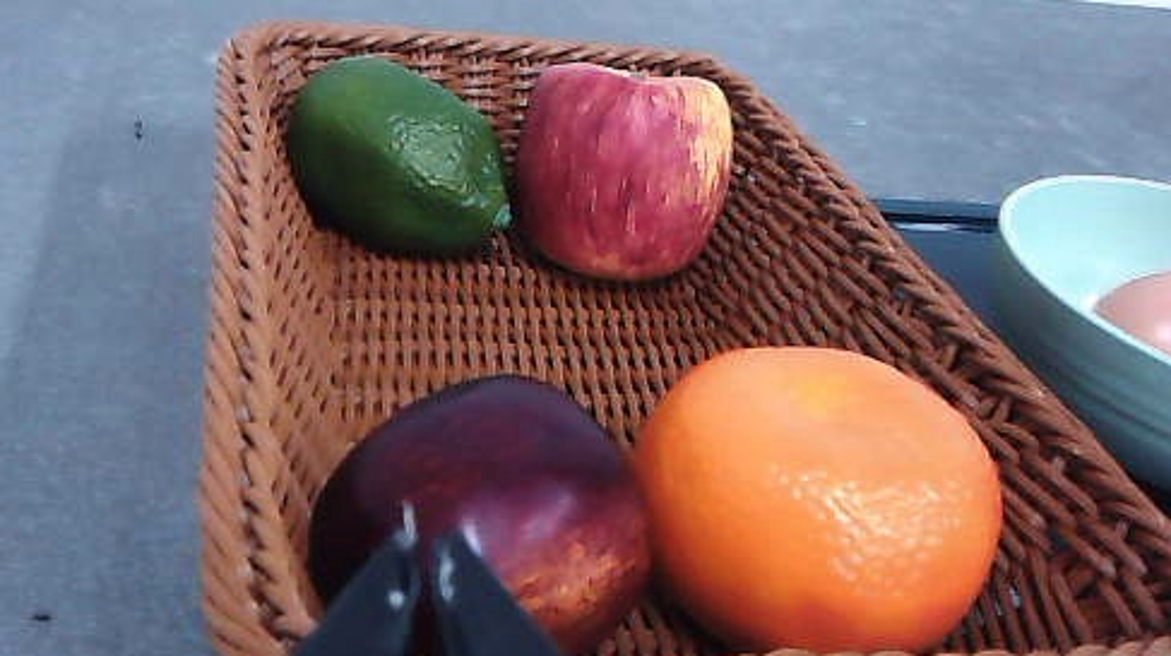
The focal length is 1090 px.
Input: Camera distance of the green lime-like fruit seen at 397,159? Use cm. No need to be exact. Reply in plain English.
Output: Measured from the camera, the green lime-like fruit seen at 397,159 is 35 cm away.
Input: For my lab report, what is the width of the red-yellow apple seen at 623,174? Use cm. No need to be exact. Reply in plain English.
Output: The width of the red-yellow apple seen at 623,174 is 7 cm.
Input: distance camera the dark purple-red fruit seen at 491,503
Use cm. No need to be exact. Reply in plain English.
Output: Relative to the camera, the dark purple-red fruit seen at 491,503 sits at a depth of 20 cm.
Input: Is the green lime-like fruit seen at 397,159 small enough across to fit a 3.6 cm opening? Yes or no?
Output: No.
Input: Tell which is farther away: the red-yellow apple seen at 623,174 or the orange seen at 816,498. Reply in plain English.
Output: Comparing the orange seen at 816,498 and the red-yellow apple seen at 623,174, the more distant object is the red-yellow apple.
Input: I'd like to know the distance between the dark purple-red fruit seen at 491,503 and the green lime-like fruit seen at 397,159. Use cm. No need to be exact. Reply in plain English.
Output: The segment joining the dark purple-red fruit seen at 491,503 and the green lime-like fruit seen at 397,159 has a length of 17 cm.
